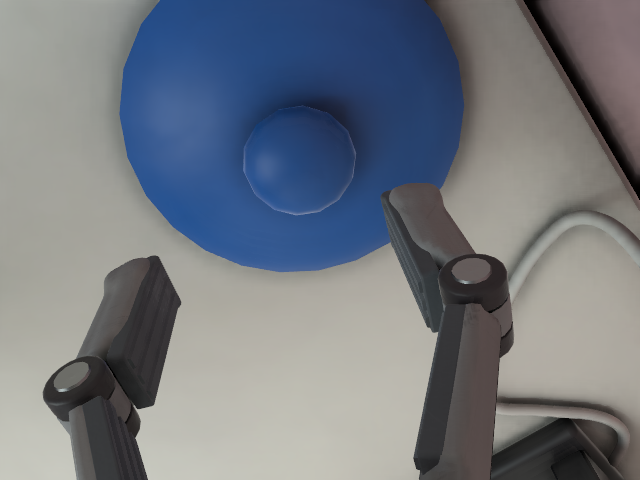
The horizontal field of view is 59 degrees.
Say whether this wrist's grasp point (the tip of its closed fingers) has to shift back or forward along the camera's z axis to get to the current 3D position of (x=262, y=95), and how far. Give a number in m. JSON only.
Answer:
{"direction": "forward", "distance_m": 0.048}

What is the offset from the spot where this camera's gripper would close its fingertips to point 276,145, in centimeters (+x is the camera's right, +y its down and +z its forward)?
(-0.3, -3.6, 3.6)

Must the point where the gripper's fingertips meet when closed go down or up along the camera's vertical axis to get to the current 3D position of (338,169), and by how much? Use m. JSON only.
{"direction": "up", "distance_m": 0.030}

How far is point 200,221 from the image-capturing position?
20.1cm

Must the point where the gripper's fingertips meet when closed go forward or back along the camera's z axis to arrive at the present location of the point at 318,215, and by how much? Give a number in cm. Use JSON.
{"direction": "forward", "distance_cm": 7.2}

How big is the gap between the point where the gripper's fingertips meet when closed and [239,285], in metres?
0.123

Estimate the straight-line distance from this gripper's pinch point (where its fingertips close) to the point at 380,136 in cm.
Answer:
7.9

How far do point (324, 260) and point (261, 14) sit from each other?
94 millimetres

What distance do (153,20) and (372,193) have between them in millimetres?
91

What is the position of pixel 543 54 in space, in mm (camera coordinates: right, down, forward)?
(82, -68, 207)

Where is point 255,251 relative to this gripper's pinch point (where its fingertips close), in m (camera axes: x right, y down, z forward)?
(-0.014, -0.004, 0.081)

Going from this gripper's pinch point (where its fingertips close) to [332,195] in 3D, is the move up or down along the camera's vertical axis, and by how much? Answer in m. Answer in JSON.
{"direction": "up", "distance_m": 0.022}

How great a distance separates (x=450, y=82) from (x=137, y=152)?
111 mm

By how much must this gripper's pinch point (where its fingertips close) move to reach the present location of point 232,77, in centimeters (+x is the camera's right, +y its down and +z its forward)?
(-1.8, -5.9, 4.6)

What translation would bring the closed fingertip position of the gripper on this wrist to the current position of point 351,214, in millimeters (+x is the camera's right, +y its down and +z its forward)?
(21, -18, 74)

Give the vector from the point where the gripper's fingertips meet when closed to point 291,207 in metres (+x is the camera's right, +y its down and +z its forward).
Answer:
(0.001, -0.019, 0.047)

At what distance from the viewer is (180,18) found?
0.173 meters

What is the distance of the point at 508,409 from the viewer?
0.294 meters

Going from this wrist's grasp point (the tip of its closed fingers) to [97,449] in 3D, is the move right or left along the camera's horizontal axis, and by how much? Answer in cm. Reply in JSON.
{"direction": "left", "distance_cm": 2.5}

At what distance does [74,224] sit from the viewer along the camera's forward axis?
8.93 inches
